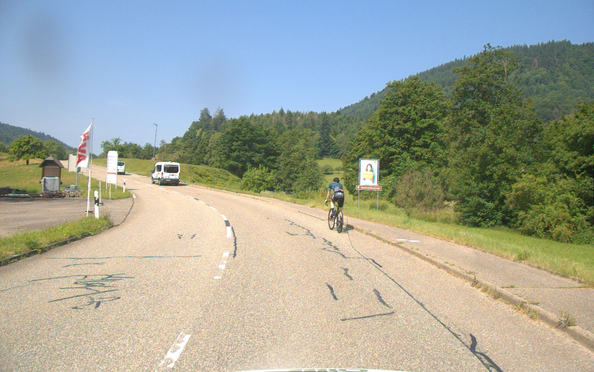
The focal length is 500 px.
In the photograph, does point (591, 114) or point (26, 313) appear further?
point (591, 114)

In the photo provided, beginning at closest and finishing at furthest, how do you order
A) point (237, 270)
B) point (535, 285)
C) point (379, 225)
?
1. point (535, 285)
2. point (237, 270)
3. point (379, 225)

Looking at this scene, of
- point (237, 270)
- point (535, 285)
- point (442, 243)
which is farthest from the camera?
point (442, 243)

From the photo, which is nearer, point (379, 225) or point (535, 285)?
point (535, 285)

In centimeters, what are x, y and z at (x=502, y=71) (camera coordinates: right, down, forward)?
(1991, -1050, 4959)

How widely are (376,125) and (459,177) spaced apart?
3052 centimetres

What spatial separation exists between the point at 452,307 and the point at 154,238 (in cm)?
973

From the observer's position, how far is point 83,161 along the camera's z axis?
39.1 m

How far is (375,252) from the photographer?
37.3 feet

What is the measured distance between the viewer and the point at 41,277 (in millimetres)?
8345

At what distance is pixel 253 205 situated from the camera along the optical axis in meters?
30.5

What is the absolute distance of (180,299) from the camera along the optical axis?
674 cm

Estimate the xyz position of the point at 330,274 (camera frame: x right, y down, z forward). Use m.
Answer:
(0.50, 1.50, 8.61)

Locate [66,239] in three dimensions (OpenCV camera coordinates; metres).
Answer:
(-5.98, 1.37, 12.71)

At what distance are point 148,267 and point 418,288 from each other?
4.94 meters

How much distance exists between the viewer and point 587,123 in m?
36.6

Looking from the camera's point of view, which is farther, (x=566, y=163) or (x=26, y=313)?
(x=566, y=163)

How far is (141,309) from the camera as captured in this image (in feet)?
20.7

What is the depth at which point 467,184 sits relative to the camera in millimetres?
49223

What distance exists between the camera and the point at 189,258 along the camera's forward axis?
34.4 feet

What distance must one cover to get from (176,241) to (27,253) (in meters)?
3.81

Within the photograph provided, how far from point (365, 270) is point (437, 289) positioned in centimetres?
178

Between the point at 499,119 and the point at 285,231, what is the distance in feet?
125
